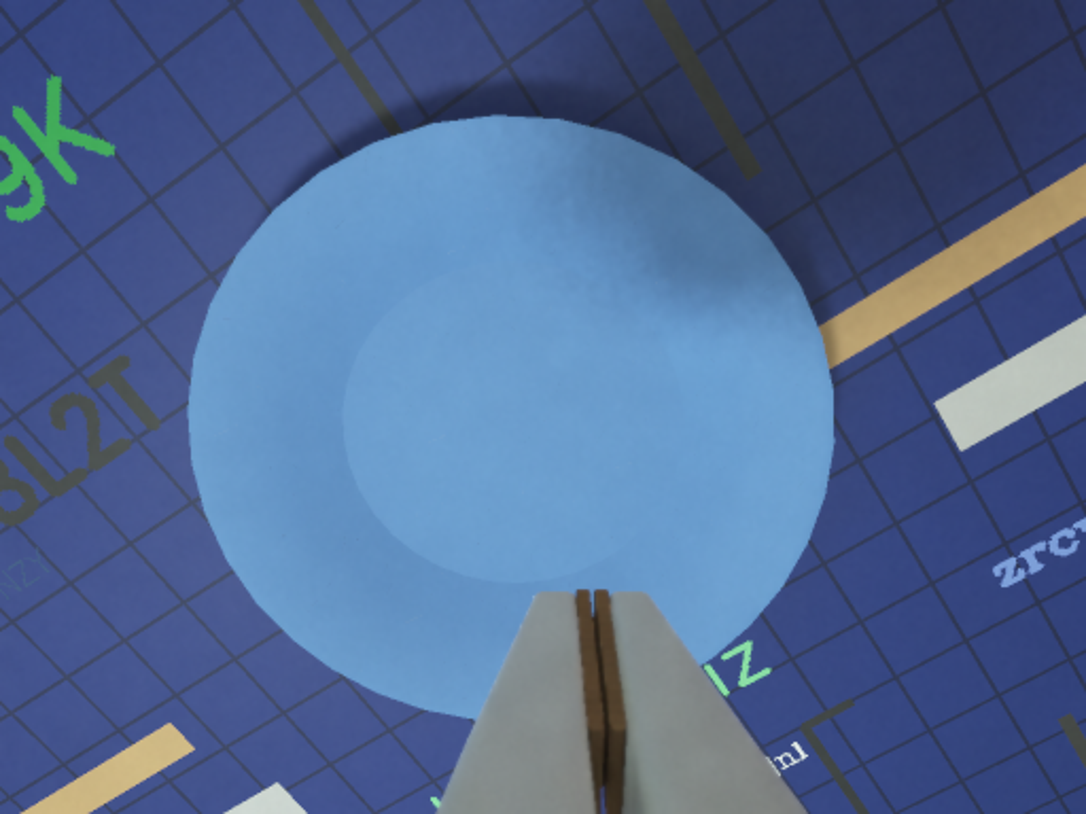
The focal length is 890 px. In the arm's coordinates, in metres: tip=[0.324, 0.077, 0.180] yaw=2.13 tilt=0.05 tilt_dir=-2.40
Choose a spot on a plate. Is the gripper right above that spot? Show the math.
Plate: pixel (505, 401)
Where the gripper would land: (569, 405)
Error right in the image ≈ -0.019 m
Error up in the image ≈ 0.001 m
Image right, in the arm's axes = (cos(yaw), sin(yaw)) = (cos(2.13), sin(2.13)) = (-0.531, 0.848)
Image up, in the arm's axes = (-sin(yaw), cos(yaw)) = (-0.848, -0.531)
Move = error right × image right + error up × image up = -0.019 × (-0.531, 0.848) + 0.001 × (-0.848, -0.531) = (0.009, -0.017) m
Goal = tip + move = (0.324, 0.077) + (0.009, -0.017) = (0.333, 0.060) m
Length of the move = √(0.009² + (-0.017)²) = 0.019 m
Lined up (within 0.02 m)? 0.019 < 0.02, so yes
